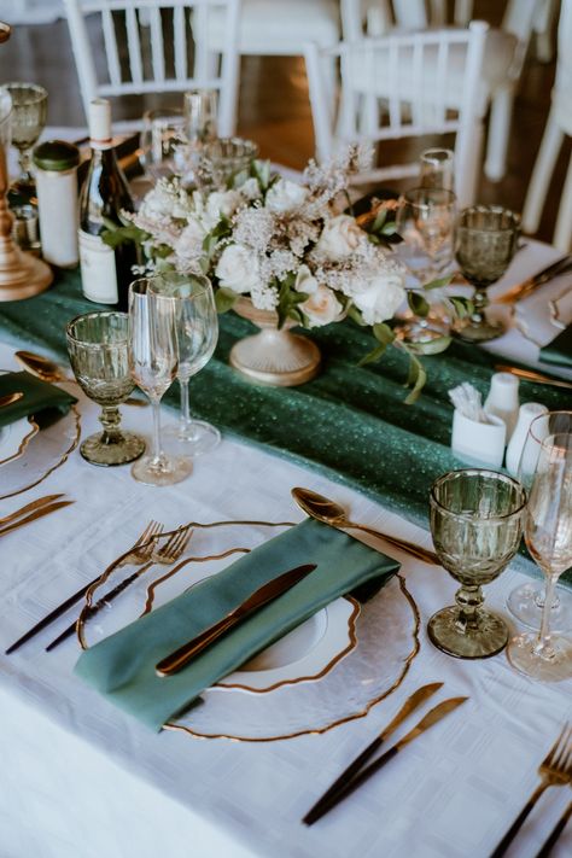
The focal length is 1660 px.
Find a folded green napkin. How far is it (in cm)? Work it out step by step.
Location: (212, 602)
Endpoints: (97, 689), (362, 544)
Apparent span = sqrt((362 - 97)**2 + (689 - 544)**2) = 302 px
True span ~ 28.0 cm
Depth = focal length * true span / apparent span = 1660 * 28.0 / 302 = 153.9 cm
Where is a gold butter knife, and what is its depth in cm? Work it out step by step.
Location: (387, 756)
Endpoints: (305, 822), (467, 698)
Apparent span = sqrt((467 - 305)**2 + (822 - 698)**2) = 204 px
True span ~ 18.3 cm
Depth = focal length * true span / apparent span = 1660 * 18.3 / 204 = 148.9 cm
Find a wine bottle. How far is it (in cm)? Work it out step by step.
Location: (101, 215)
Endpoints: (99, 99), (106, 302)
Apparent span = sqrt((106 - 99)**2 + (302 - 99)**2) = 203 px
True span ~ 25.9 cm
Depth = focal length * true span / apparent span = 1660 * 25.9 / 203 = 211.8 cm
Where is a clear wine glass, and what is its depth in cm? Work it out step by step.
Location: (153, 374)
Endpoints: (146, 278), (163, 483)
Apparent span = sqrt((163 - 146)**2 + (483 - 278)**2) = 206 px
True span ~ 21.4 cm
Depth = focal length * true span / apparent span = 1660 * 21.4 / 206 = 172.4 cm
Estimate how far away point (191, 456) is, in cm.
184.1
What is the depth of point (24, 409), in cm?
182.1
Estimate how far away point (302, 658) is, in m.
1.501
